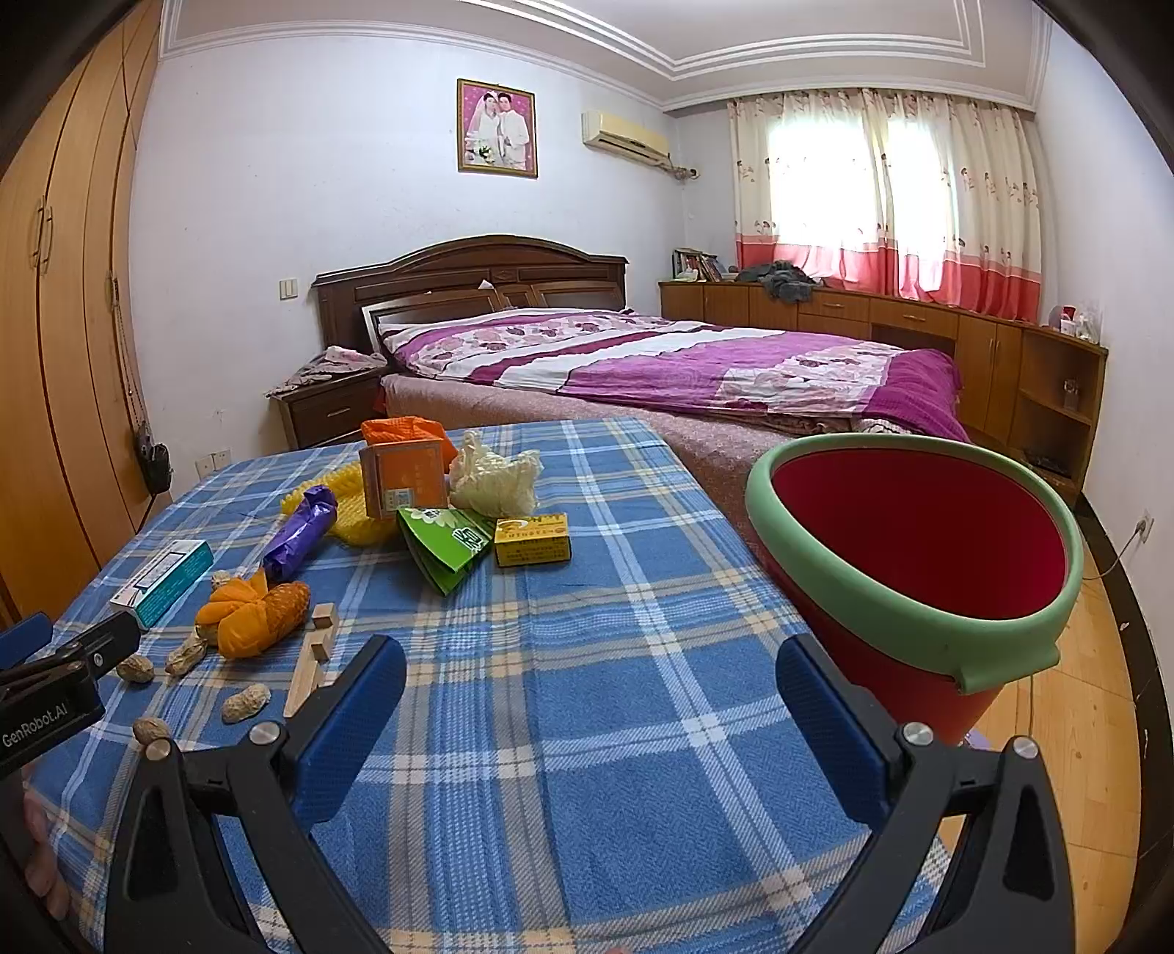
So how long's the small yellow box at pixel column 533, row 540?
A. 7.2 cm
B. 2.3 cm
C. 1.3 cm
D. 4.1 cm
D. 4.1 cm
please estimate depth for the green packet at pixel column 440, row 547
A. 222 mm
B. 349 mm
A. 222 mm
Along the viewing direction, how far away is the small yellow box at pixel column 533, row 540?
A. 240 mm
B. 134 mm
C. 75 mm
A. 240 mm
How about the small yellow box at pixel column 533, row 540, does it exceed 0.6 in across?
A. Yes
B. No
A. Yes
